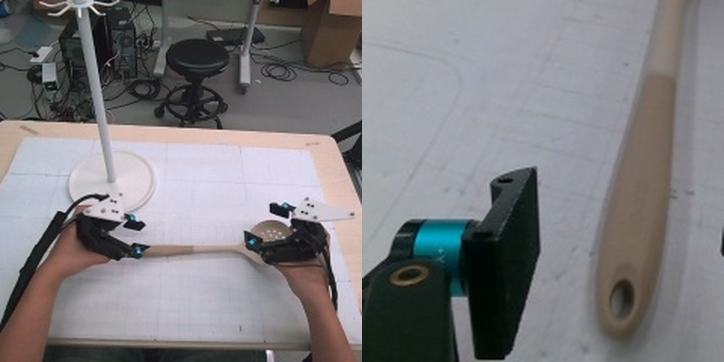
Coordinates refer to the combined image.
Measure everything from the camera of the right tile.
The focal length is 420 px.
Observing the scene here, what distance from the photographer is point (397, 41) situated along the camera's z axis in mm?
254

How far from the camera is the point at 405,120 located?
0.22 meters

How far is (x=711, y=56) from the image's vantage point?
0.742 feet

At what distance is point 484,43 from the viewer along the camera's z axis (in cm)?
24.7

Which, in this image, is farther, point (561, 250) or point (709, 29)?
point (709, 29)

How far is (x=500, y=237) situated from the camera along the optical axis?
0.247 ft

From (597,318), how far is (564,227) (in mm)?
40

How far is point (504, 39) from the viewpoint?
24.8cm

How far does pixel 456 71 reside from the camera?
23.5 centimetres

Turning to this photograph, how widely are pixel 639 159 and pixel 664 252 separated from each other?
0.04m

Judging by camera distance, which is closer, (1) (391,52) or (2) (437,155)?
(2) (437,155)

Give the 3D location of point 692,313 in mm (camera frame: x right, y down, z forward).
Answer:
(56, 49, 148)

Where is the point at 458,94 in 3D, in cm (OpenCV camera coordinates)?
(-4.4, -4.6, 22.4)

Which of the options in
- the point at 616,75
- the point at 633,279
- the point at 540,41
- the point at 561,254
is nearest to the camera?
the point at 633,279

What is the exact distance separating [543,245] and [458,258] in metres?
0.10

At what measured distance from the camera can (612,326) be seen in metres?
0.14

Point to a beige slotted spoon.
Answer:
(646,164)

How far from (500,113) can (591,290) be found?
0.10 metres
